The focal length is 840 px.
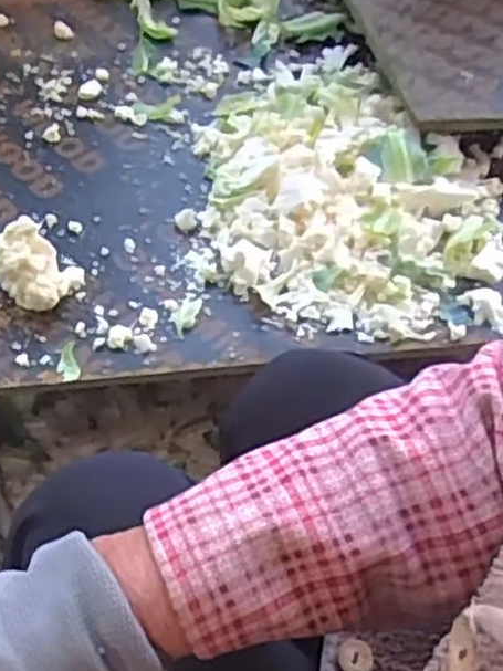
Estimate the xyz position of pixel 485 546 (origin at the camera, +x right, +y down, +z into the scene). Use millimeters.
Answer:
(89, 82, 334)

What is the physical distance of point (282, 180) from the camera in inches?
32.11

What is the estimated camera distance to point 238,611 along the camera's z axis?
318mm

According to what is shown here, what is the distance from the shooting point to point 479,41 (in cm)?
93.3

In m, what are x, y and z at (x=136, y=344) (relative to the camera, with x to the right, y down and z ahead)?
(-0.100, 0.008, 0.708)

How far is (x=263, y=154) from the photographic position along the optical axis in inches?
33.19

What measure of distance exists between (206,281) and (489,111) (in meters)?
0.34

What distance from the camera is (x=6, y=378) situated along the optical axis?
671 millimetres

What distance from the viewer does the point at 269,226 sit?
78.9 cm

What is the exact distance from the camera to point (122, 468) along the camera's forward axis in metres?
0.70

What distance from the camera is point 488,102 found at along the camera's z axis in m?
0.86

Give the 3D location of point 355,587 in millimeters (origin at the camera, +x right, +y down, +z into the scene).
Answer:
(40, 99, 332)

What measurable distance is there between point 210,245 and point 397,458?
1.492 feet

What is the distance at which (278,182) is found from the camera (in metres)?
0.81
